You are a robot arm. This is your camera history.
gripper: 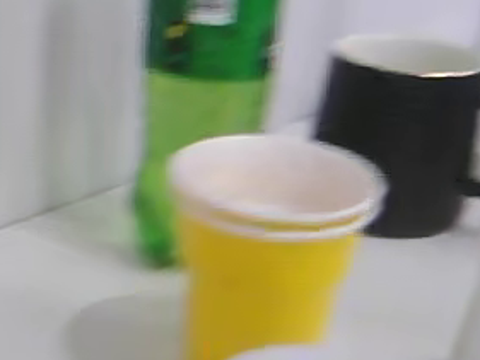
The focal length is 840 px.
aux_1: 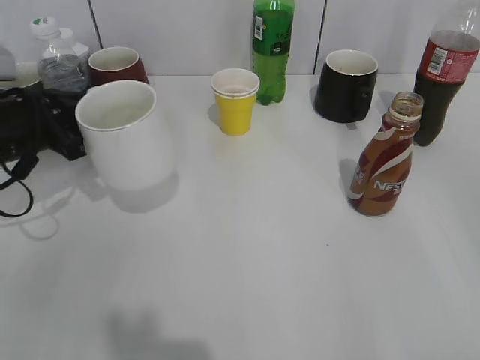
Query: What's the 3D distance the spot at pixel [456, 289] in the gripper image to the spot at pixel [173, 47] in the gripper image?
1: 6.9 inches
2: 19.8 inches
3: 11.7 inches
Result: 1: 6.9 inches
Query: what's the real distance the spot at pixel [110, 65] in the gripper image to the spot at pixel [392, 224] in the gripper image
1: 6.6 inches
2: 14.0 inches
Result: 1: 6.6 inches
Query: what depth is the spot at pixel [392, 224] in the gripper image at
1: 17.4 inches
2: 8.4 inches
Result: 1: 17.4 inches
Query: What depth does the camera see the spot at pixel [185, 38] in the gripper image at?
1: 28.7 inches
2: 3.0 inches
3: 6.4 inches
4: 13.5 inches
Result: 4: 13.5 inches
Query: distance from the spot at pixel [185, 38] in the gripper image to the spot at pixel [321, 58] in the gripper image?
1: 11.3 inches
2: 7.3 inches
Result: 1: 11.3 inches
